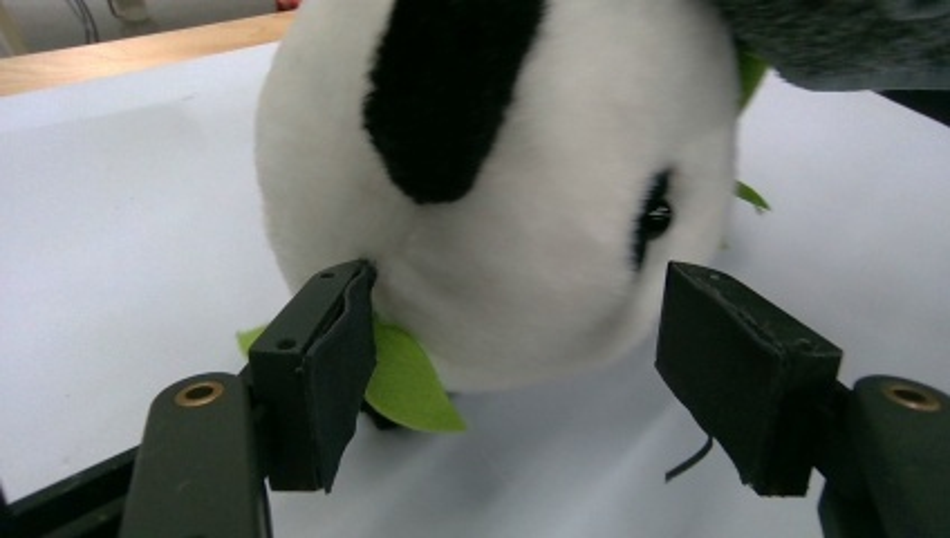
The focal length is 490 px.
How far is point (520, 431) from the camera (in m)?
0.161
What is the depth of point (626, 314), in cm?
10.9
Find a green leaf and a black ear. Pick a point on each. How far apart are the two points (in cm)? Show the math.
Green leaf: pixel (406, 397), depth ≈ 12.3 cm
Black ear: pixel (449, 117), depth ≈ 10.1 cm
Offset across the image ≈ 6.5 cm
Depth offset = 12.3 - 10.1 = 2.2 cm
Straight-line distance = √(offset across the image² + depth offset²) = √(6.5² + 2.2²) = 6.9 cm
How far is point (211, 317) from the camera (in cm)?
17.0
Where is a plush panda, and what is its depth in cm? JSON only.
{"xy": [496, 135], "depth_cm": 10.2}
